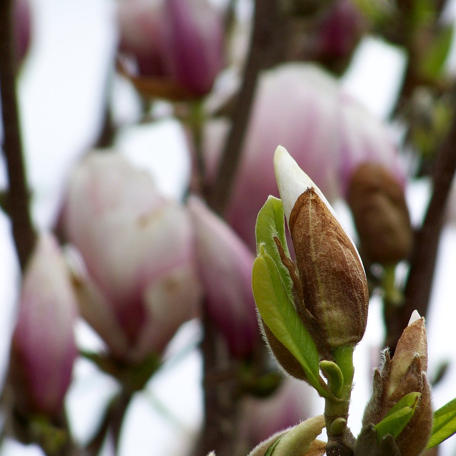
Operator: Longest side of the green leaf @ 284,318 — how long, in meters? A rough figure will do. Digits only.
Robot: 0.03
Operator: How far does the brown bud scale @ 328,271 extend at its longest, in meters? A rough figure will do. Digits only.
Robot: 0.04
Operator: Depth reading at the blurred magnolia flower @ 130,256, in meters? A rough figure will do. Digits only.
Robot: 0.43
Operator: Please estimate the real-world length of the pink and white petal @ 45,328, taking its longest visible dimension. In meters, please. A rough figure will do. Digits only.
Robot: 0.06
